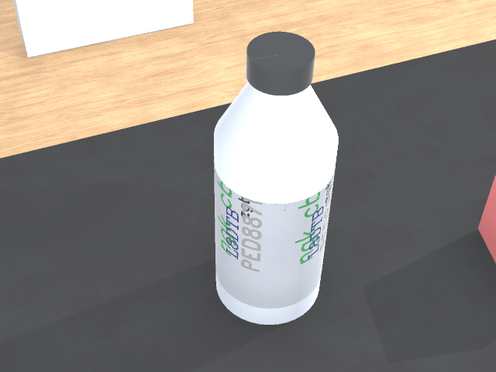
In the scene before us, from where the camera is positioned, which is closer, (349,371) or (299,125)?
(299,125)

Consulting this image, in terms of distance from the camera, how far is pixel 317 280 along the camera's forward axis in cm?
44.1

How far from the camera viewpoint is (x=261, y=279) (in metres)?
0.416

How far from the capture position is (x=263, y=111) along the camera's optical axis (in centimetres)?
35.7

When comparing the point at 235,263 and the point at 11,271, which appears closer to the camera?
the point at 235,263

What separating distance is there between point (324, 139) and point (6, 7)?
158.8 cm

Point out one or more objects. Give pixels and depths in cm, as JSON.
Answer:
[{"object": "bottle", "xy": [273, 184], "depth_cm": 36.7}]

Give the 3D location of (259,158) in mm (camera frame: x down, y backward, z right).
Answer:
(-12, -363, 5)

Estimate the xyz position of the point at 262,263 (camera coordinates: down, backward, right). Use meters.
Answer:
(0.040, -0.407, 0.007)

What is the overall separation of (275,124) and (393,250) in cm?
16.2

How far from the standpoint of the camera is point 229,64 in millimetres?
1663

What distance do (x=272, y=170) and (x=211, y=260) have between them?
0.128 metres

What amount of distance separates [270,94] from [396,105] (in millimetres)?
250

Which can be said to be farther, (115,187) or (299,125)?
(115,187)

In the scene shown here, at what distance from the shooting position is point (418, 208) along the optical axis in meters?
0.509

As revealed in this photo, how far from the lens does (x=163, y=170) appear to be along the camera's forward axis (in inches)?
20.84

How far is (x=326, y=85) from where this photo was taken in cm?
59.7

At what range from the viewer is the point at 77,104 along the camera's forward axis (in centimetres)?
156.3
